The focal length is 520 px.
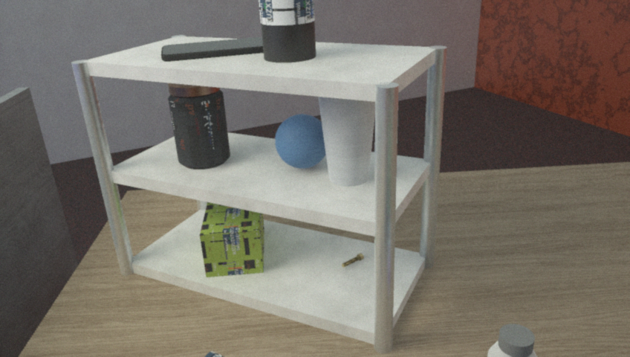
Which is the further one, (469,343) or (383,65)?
(469,343)

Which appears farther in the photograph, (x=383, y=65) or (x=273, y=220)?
(x=273, y=220)

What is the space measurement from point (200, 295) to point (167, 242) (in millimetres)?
133

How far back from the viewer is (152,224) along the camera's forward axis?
882 millimetres

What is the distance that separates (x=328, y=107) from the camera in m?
0.573

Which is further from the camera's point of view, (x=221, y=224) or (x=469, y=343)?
(x=221, y=224)

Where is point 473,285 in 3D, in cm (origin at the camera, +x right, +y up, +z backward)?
(20.9, -14.1, -69.0)

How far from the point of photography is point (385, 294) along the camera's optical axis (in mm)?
550

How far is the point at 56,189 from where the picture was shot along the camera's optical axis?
101.0cm

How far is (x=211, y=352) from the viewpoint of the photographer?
1.959 feet

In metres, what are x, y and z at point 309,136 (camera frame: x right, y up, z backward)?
(-0.007, 0.050, -0.626)

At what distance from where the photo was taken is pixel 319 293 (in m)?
0.662

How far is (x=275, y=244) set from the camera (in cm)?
77.5

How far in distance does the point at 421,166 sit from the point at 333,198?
0.137 metres

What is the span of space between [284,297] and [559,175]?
0.616 meters

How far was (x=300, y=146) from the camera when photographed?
0.626 meters

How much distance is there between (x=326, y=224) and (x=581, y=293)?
356 mm
